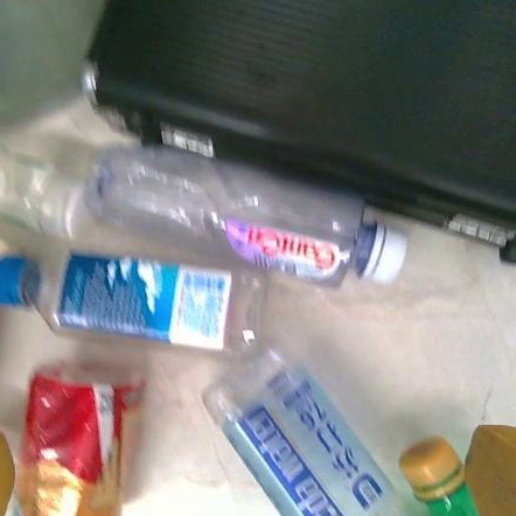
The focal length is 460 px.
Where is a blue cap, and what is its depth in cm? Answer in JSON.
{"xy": [11, 277], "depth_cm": 26.4}
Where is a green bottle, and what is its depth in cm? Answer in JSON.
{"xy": [431, 466], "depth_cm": 23.9}
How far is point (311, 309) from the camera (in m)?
0.29
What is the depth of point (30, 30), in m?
0.24
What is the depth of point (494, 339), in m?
0.28
